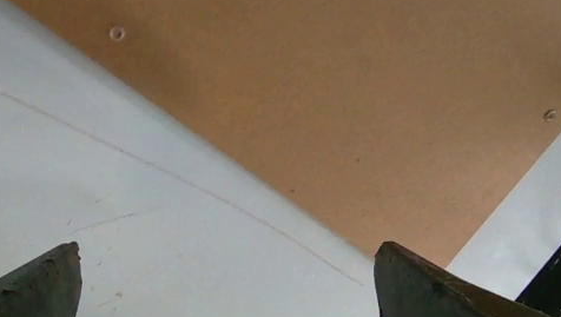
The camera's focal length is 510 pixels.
Input: Estimate the distance between the camera and point (559, 216). Use m. Answer in JSON.
Output: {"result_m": 0.274}
Input: Pick the nearer of point (554, 76) and point (114, 21). Answer in JSON.
Output: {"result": "point (114, 21)"}
Input: distance from camera to point (11, 215)? Use m. Answer in JSON.
Output: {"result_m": 0.170}
Input: Estimate the real-world distance between point (554, 76) and point (114, 21). Use m. Answer in JSON.
Output: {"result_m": 0.188}
Input: If I'm looking through this camera, how far away is point (18, 113)? Use m. Answer in JSON.
Output: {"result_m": 0.160}
